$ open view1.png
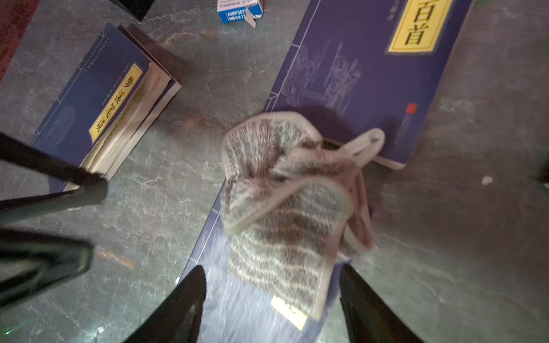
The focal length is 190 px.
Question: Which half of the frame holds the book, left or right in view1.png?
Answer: right

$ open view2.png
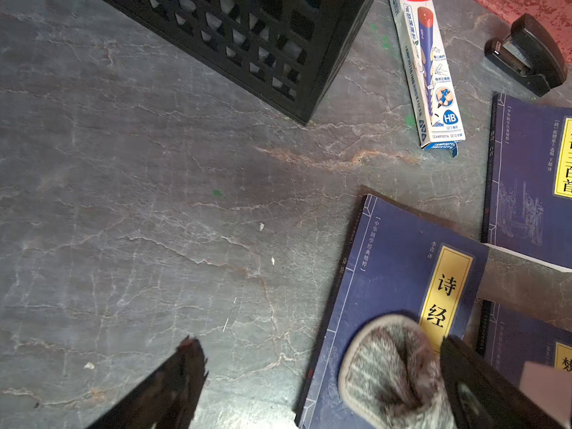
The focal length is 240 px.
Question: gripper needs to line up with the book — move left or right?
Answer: right

